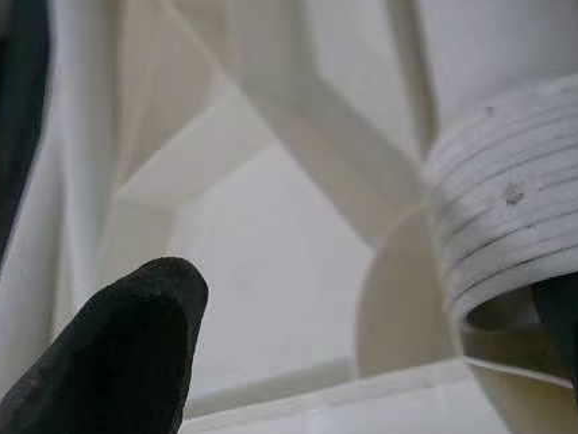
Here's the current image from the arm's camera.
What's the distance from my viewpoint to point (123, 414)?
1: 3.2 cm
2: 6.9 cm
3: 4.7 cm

2

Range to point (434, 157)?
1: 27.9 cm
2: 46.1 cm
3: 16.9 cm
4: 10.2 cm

4

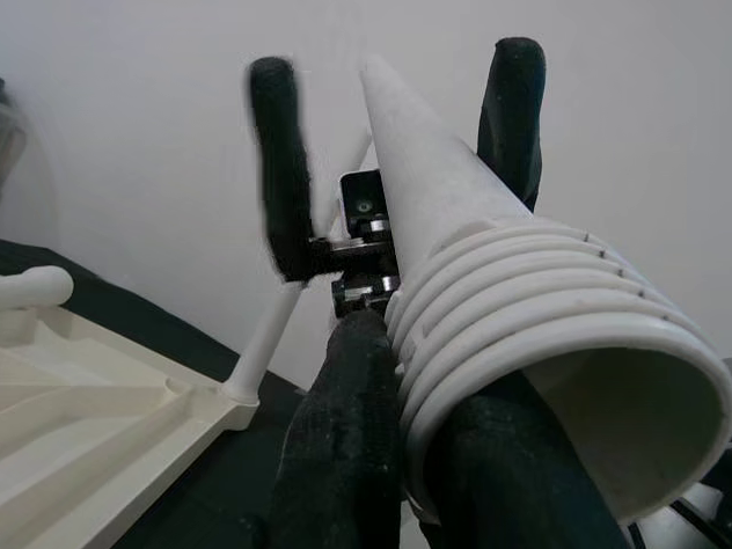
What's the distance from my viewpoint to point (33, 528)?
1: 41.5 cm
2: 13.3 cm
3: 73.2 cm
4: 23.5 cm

4

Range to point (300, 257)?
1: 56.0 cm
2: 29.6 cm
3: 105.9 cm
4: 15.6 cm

4

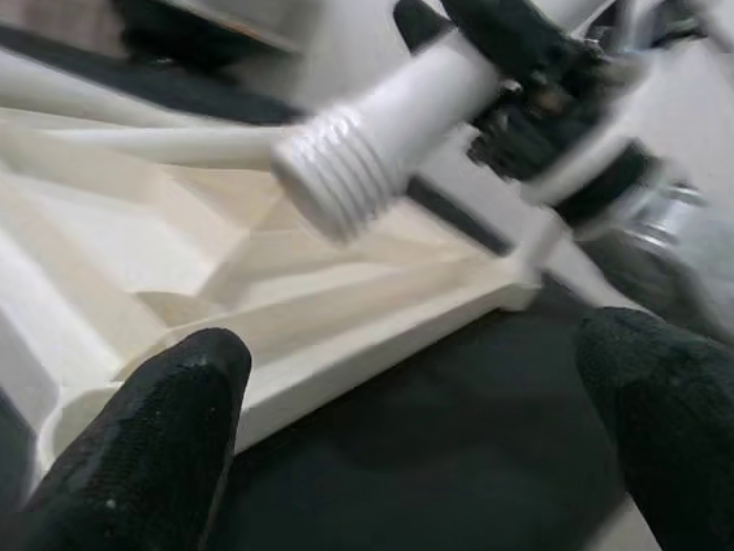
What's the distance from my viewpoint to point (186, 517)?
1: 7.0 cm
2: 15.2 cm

1

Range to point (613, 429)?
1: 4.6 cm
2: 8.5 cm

2

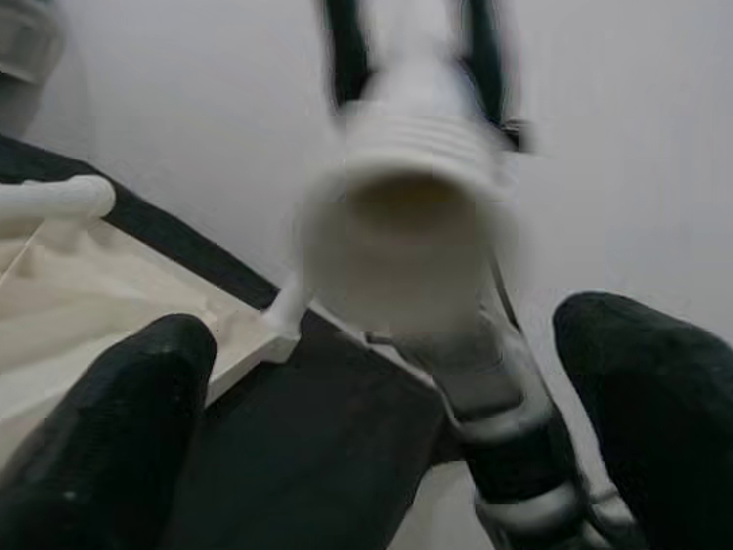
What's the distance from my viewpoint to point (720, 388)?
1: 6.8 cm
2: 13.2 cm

1

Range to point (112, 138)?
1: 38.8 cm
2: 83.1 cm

2

